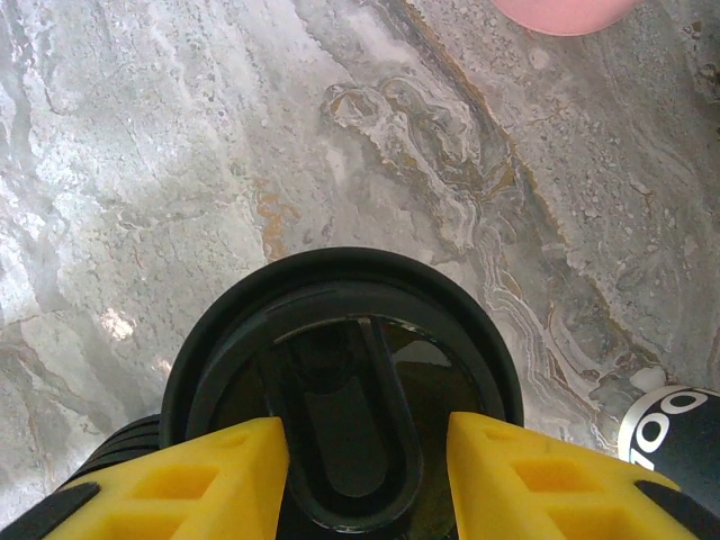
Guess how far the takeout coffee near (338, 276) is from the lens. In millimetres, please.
It's 106 mm away.
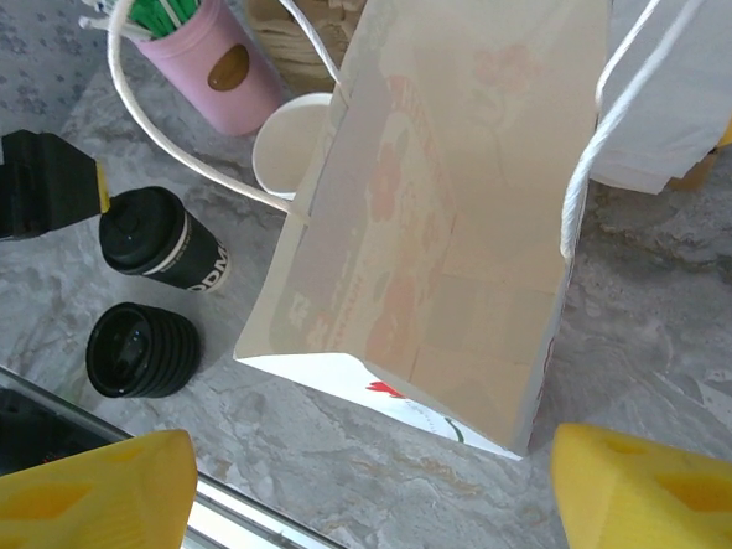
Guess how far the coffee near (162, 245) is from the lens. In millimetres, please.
It's 434 mm away.
